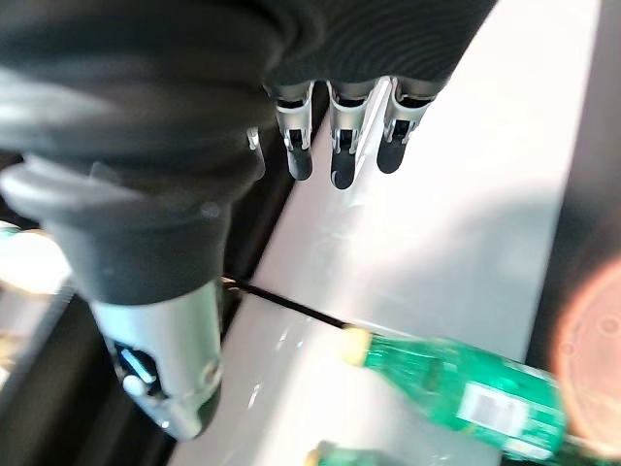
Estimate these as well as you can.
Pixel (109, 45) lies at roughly 4.1 cm from the camera.
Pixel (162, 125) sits 4.9 cm from the camera.
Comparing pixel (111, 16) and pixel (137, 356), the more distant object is pixel (137, 356).
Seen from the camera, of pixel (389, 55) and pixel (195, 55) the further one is pixel (389, 55).
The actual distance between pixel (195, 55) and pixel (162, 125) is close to 1.2 cm.
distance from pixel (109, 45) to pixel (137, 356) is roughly 6.3 cm
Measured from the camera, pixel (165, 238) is 5.8 cm away.
